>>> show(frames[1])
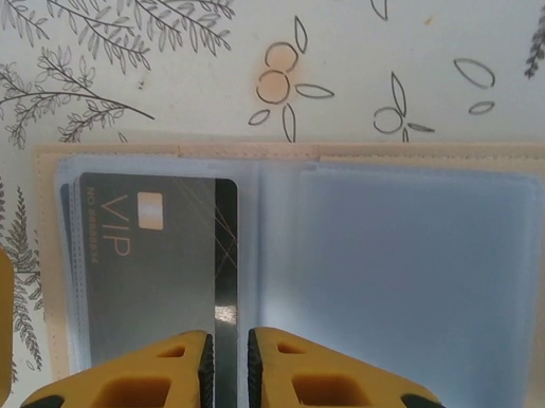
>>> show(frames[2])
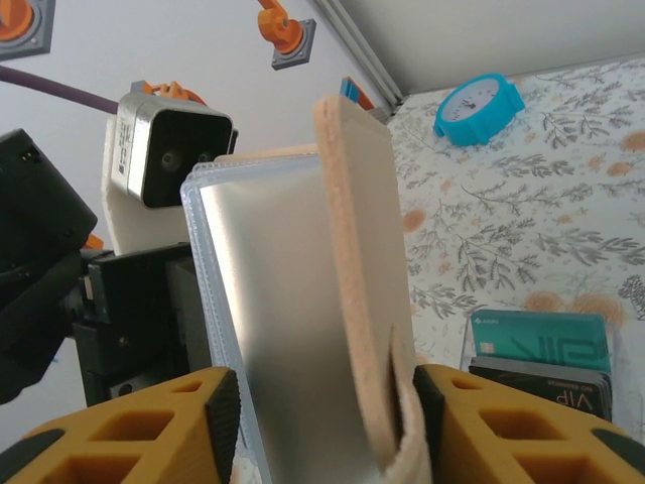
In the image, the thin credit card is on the right.
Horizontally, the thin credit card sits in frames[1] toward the left.
